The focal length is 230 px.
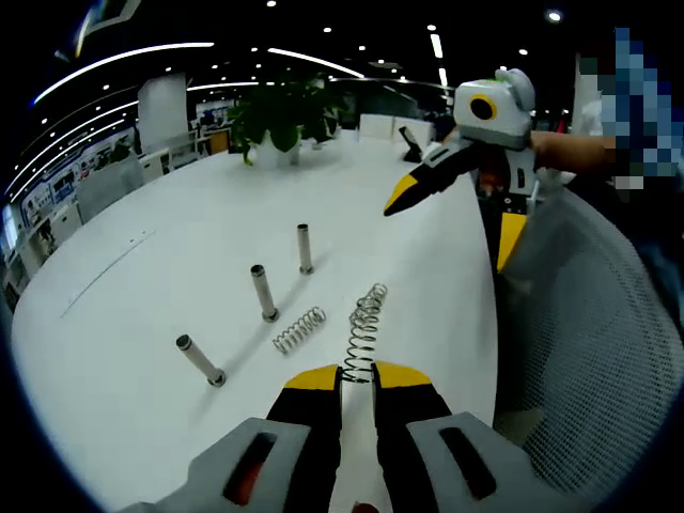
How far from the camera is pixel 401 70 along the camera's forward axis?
13.900 ft

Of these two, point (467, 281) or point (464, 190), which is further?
point (464, 190)

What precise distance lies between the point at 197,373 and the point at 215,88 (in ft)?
22.041

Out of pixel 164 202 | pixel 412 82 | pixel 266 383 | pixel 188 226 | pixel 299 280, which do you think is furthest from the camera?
pixel 412 82

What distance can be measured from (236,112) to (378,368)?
775 mm

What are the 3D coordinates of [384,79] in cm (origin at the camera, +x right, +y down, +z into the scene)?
(85.4, -469.5, 450.7)

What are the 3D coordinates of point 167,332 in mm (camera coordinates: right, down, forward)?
(-192, 76, 170)

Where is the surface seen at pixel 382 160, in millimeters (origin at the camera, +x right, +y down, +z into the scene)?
(108, -347, 741)

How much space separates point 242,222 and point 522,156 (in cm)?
40.0

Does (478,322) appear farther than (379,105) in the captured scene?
No

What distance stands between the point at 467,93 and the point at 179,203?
60.0 centimetres

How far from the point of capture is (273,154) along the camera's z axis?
0.585 m

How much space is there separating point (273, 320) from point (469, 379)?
18.8 cm

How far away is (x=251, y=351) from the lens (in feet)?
0.567

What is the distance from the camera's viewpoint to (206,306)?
0.206 meters

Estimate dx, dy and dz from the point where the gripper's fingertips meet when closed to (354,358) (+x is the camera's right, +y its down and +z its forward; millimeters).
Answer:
(-1, 24, 61)

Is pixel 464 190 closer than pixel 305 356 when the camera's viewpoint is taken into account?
No

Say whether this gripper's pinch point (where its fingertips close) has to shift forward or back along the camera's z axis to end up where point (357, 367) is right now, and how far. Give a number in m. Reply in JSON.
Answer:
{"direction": "forward", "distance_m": 0.054}

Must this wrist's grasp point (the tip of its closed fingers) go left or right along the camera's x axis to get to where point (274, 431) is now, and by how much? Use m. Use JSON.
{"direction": "left", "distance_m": 0.026}

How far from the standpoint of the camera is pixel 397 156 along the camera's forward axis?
0.825 metres

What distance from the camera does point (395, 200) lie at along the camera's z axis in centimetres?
22.4

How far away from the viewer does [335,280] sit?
0.825 feet

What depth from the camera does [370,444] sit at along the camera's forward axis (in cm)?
11.9

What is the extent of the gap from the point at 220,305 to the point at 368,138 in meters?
1.322

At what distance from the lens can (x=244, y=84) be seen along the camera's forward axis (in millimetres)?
4310

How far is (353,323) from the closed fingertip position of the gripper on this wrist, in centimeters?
8.7

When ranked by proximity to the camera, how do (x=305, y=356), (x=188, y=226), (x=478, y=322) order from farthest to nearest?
(x=188, y=226), (x=478, y=322), (x=305, y=356)
